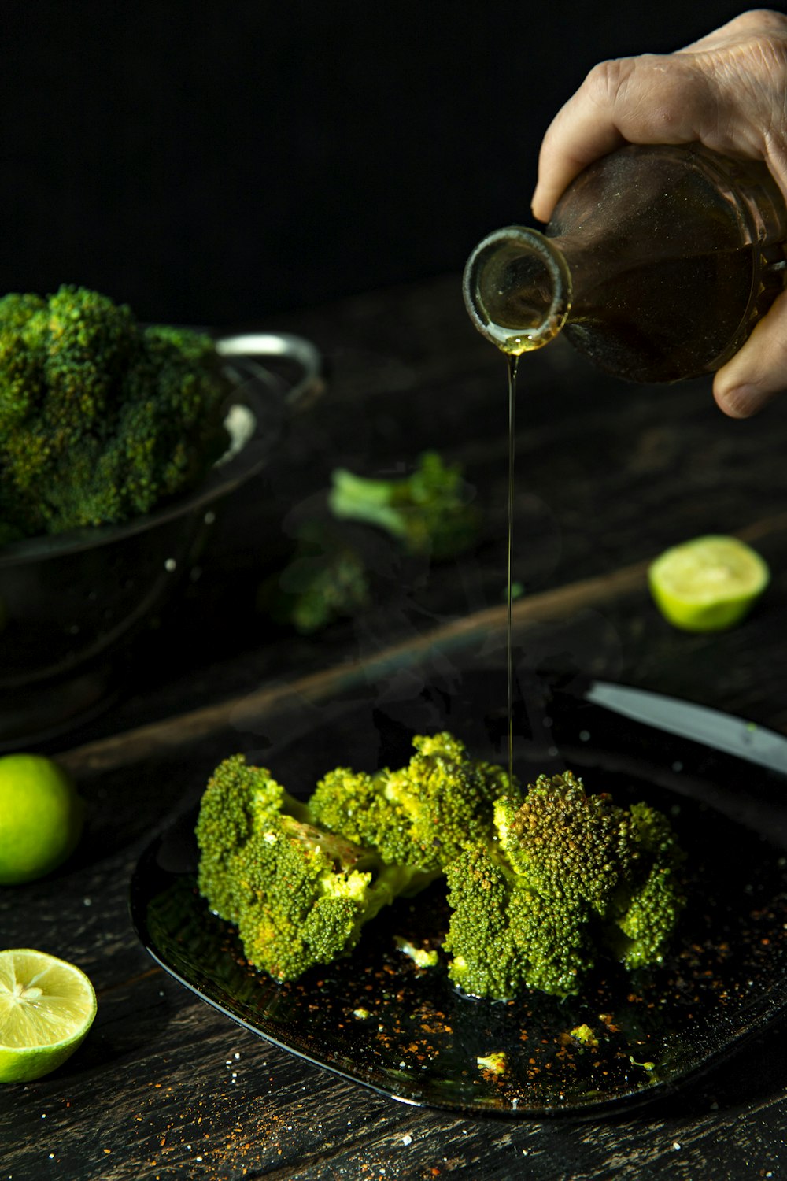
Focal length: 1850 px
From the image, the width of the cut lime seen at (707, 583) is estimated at five centimetres.
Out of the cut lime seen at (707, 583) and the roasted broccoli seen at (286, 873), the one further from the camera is the cut lime.
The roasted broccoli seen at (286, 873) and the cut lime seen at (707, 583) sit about twenty-five centimetres from each other.
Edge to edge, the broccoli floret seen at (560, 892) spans seven centimetres.
